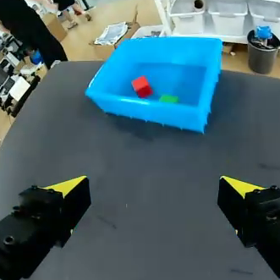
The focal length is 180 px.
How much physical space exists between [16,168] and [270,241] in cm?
56.0

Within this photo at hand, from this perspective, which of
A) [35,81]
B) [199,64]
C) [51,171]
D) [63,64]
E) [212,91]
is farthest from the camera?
[35,81]

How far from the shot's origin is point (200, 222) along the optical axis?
21.9 cm

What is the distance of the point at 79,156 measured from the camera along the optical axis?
354 mm

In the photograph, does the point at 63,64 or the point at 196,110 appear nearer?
the point at 196,110

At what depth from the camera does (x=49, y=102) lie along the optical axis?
0.497 meters

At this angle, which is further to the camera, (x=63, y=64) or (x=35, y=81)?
(x=35, y=81)

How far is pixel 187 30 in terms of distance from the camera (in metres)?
1.275

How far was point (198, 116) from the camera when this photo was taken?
233mm

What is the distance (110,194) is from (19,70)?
12.546ft

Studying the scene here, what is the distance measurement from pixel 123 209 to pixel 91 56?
215.3cm

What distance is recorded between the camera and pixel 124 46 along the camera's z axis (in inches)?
14.58

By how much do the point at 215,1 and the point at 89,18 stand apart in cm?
278.5

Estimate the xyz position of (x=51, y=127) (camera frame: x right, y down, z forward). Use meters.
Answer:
(-0.234, -0.027, 0.435)

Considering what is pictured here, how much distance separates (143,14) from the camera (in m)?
2.071

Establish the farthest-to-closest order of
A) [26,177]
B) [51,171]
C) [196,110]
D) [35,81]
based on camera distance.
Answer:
[35,81] → [26,177] → [51,171] → [196,110]

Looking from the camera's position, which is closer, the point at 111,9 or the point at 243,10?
the point at 243,10

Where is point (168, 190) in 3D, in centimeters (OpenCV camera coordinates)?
(4.1, 7.5, 25.8)

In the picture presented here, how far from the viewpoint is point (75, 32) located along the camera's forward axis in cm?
272.6

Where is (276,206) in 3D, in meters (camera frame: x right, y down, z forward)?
(0.063, 0.035, 0.063)

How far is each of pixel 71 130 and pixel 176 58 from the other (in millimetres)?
286

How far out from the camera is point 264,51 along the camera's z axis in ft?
2.798

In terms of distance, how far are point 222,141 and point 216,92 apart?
10.0cm
